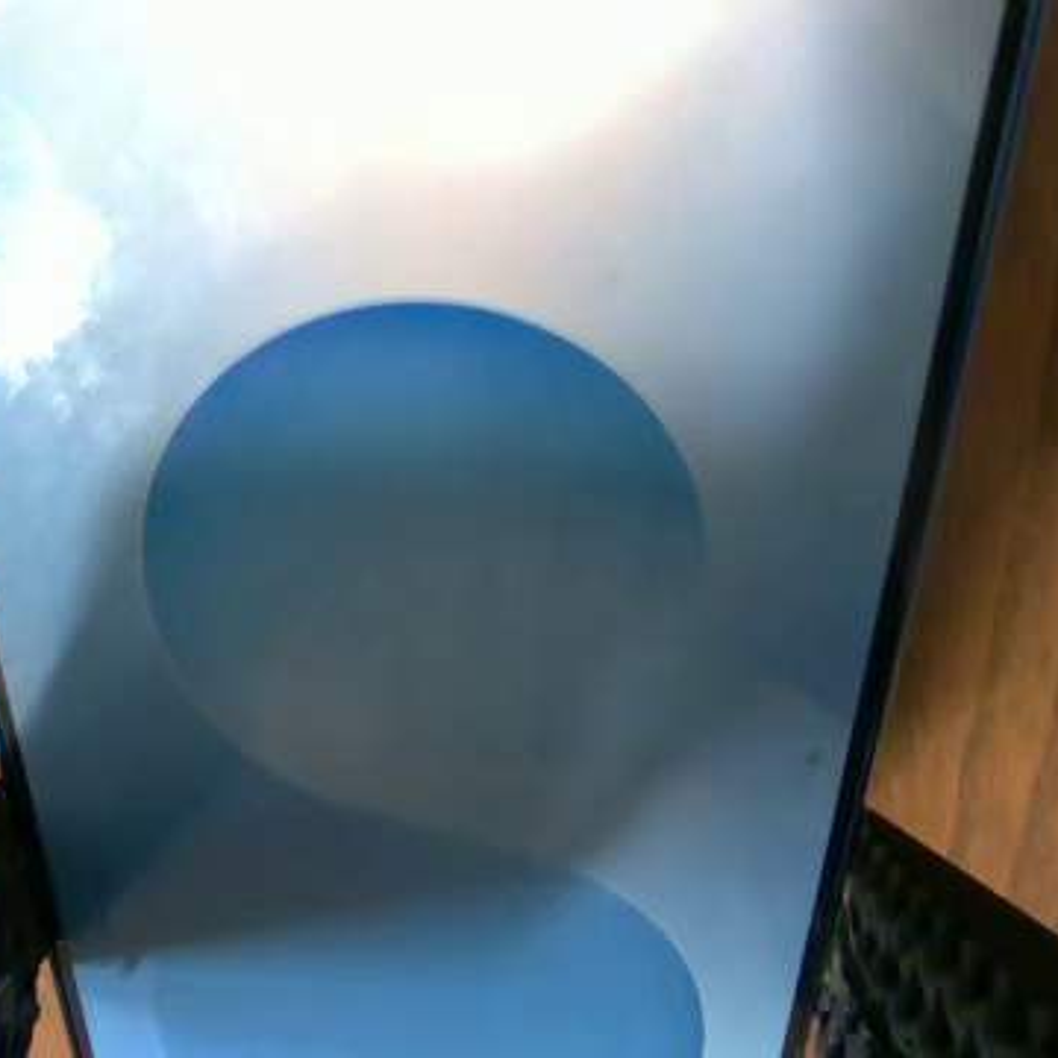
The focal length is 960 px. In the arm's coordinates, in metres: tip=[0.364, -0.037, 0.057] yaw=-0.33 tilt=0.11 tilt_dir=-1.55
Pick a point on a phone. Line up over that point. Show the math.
Phone: at (433, 304)
Where the gripper would land: (427, 868)
Gap right in the image ≈ 0.000 m
Gap up in the image ≈ 0.055 m
Image right, in the arm's axes = (cos(yaw), sin(yaw)) = (cos(-0.33), sin(-0.33)) = (0.946, -0.324)
Image up, in the arm's axes = (-sin(yaw), cos(yaw)) = (0.324, 0.946)
Move = gap right × image right + gap up × image up = 0.000 × (0.946, -0.324) + 0.055 × (0.324, 0.946) = (0.018, 0.052) m
Goal = tip + move = (0.364, -0.037) + (0.018, 0.052) = (0.382, 0.015) m
Length of the move = √(0.018² + 0.052²) = 0.055 m
Lined up before the move (within 0.02 m)? 0.055 ≥ 0.02, so no
